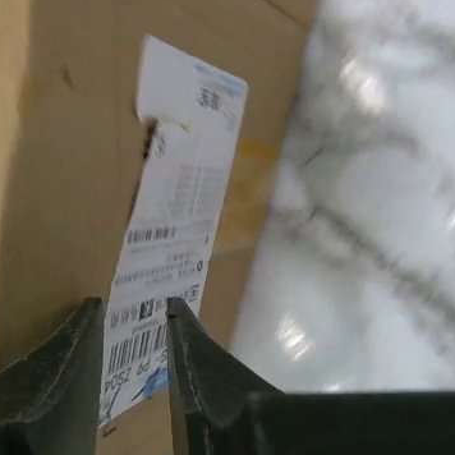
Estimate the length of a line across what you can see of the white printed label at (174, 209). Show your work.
Real span ≈ 12.7 cm
Edges: (149, 396), (196, 58)
Span in the image = √((196 - 149)² + (396 - 58)²) = 341 px
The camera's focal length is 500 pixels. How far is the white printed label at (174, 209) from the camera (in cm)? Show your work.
Depth = focal length · real span / span in the image = 500 · 12.7 / 341 = 18.6 cm
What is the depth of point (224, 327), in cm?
26.4
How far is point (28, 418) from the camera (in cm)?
6.7
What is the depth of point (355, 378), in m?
0.251
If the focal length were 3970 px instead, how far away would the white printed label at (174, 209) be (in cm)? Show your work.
Depth = focal length · real span / span in the image = 3970 · 12.7 / 341 = 147.9 cm
